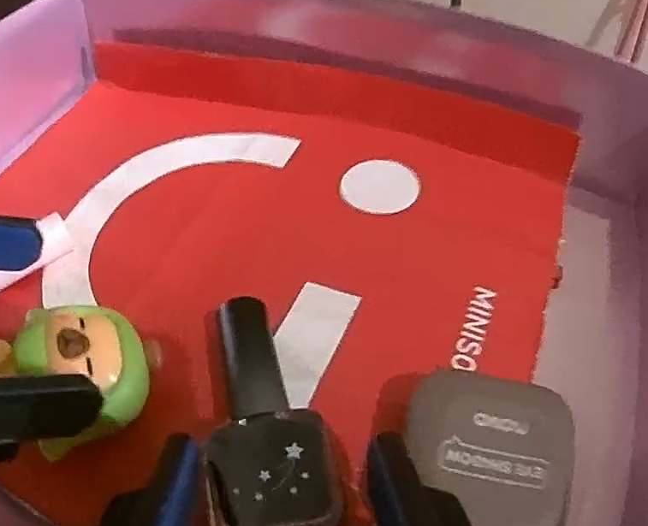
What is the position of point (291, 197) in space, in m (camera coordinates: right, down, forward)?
(-0.013, -0.027, 0.213)

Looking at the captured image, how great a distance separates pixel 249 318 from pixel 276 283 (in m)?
0.031

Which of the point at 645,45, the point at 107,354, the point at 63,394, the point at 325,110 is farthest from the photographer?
the point at 645,45

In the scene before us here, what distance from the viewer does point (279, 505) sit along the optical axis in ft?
0.374

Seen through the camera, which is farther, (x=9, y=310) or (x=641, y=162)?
(x=641, y=162)

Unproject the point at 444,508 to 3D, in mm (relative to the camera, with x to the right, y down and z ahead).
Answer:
(23, 45, 88)

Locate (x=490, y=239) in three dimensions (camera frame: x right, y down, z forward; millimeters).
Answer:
(64, -10, 195)

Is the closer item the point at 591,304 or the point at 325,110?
the point at 591,304

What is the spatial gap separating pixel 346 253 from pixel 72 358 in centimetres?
10.4

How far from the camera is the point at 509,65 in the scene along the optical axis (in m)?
0.197

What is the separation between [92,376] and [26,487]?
48 mm

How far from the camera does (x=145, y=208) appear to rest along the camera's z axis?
209mm

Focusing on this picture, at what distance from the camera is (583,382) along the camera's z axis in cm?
16.0

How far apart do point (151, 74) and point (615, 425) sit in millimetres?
265

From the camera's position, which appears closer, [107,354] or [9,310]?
[107,354]

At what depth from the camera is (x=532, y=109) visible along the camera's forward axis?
206 mm

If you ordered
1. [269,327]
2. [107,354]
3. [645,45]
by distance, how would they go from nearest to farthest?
[107,354] → [269,327] → [645,45]

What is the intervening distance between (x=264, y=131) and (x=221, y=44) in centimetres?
5.3

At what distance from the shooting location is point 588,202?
21.7 cm

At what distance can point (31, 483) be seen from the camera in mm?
130

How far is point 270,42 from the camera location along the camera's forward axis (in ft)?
0.763

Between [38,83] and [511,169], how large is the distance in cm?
24.0

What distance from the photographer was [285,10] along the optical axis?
219 millimetres
